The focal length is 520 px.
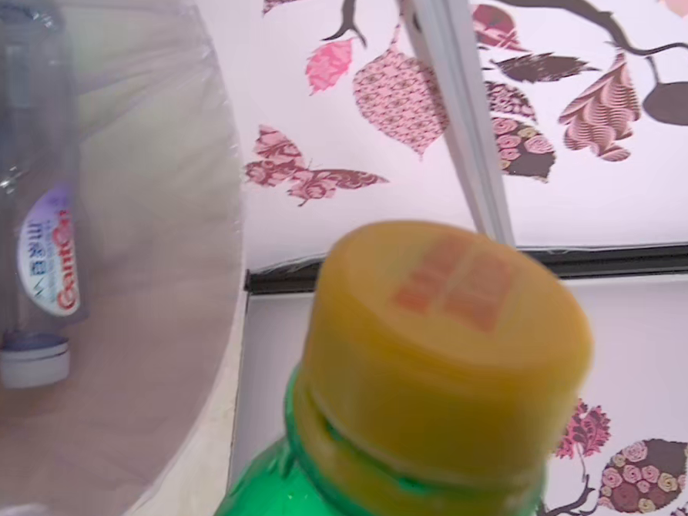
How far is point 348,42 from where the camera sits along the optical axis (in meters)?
0.417

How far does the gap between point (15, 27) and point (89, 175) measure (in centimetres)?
8.4

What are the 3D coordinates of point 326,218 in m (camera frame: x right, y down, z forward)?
(-0.027, -0.054, 0.743)

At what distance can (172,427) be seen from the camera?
239mm

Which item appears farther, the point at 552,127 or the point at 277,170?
the point at 277,170

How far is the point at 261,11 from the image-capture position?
393mm

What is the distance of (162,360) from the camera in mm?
274

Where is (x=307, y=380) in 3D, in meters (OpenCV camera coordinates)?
(-0.005, 0.016, 0.074)

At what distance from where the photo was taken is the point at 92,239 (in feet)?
1.068

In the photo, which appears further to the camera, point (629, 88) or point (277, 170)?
point (277, 170)

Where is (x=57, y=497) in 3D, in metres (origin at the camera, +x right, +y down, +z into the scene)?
(-0.115, 0.089, 0.202)

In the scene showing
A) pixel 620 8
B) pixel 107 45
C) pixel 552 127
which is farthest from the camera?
pixel 552 127

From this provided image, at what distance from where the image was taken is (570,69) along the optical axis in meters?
0.418

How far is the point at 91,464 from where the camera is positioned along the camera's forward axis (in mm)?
224

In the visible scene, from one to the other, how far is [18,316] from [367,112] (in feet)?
1.146

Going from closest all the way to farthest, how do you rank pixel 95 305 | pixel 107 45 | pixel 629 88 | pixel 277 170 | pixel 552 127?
pixel 107 45 → pixel 95 305 → pixel 629 88 → pixel 552 127 → pixel 277 170

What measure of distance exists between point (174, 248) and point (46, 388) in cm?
9.8

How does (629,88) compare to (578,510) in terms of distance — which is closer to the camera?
(629,88)

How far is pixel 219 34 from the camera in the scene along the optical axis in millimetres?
416

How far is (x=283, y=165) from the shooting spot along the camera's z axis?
61.3 cm

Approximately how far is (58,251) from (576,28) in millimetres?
368

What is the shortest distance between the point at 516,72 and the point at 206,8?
0.819 ft

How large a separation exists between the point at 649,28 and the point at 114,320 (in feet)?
1.327
